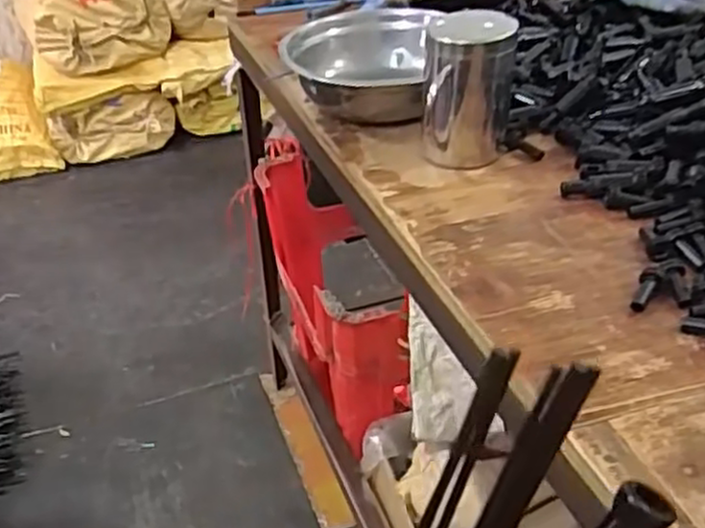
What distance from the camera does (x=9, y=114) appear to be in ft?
7.311

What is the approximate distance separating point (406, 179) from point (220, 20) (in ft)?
5.542

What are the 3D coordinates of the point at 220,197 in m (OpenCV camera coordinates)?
(-0.376, -0.175, 2.035)

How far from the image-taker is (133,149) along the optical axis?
2.248m

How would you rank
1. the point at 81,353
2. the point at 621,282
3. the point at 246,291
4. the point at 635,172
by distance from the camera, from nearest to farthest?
the point at 621,282
the point at 635,172
the point at 81,353
the point at 246,291

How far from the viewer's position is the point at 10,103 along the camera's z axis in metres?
2.252

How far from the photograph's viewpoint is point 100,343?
1.611m

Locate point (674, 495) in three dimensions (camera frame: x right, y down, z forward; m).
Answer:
(0.175, 0.129, 0.410)

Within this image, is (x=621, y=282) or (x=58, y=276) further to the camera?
(x=58, y=276)

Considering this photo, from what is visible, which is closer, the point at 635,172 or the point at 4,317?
the point at 635,172

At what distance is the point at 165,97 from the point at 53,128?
35.3 cm

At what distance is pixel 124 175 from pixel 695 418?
77.90 inches

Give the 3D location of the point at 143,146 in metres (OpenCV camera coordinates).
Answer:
(-0.650, -0.352, 2.247)

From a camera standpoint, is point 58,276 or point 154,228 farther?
point 154,228

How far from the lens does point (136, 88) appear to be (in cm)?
220.1

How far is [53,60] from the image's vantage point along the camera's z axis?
6.896 ft

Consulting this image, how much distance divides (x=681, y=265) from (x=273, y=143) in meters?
0.846

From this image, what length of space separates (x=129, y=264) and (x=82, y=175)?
0.496 m

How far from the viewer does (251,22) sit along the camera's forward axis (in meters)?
1.095

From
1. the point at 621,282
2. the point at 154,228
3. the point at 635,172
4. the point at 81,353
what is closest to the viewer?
the point at 621,282

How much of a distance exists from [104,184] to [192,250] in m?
0.471

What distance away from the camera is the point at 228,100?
7.541ft

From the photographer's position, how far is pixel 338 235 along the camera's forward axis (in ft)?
4.145
